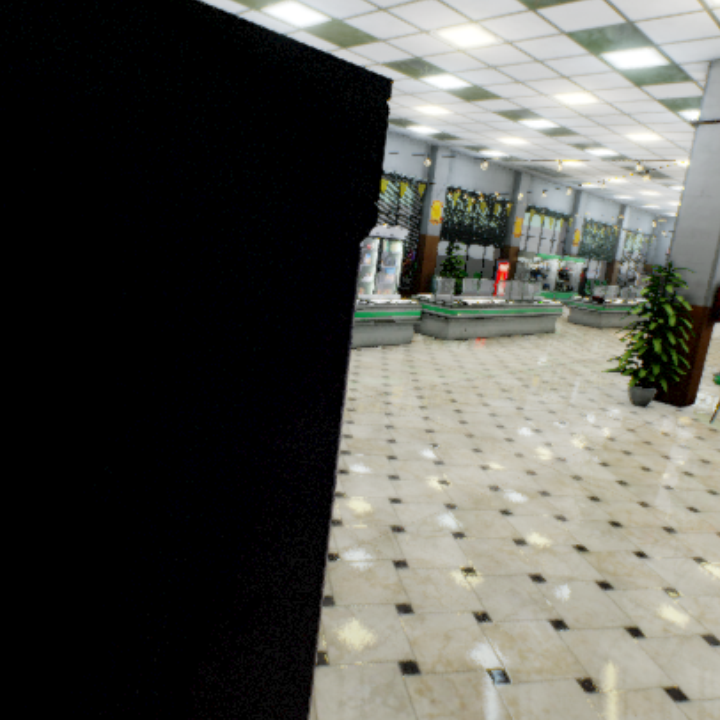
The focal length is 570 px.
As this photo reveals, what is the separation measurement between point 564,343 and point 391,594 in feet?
38.0

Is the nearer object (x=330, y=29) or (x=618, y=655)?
(x=618, y=655)

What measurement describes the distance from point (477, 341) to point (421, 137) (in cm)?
754

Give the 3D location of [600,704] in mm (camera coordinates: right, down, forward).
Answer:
(1134, 1619, 2660)

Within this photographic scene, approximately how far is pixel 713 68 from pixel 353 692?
925cm

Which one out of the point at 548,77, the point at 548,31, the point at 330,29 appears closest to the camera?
the point at 548,31

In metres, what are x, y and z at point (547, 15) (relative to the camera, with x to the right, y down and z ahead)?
(2.39, -4.40, 7.07)

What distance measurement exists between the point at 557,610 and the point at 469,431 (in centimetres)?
309

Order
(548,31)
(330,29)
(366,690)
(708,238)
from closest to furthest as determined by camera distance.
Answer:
(366,690), (548,31), (708,238), (330,29)

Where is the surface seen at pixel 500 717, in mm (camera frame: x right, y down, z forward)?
(633, 1590, 2537)

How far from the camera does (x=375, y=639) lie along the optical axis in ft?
9.66

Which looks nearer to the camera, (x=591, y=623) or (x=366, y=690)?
(x=366, y=690)

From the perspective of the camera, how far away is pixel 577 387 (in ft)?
29.9

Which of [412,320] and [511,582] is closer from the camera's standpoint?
[511,582]

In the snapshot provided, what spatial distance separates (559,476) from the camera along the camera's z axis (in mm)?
5358

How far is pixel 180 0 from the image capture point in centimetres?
74

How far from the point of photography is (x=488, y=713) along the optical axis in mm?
2550

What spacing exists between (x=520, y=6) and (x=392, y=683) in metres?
7.52

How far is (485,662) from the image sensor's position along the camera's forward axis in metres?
2.86

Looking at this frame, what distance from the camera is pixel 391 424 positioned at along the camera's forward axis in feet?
20.7

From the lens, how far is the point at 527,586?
11.6 feet

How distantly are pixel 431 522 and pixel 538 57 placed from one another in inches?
304

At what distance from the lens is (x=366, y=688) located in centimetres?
262
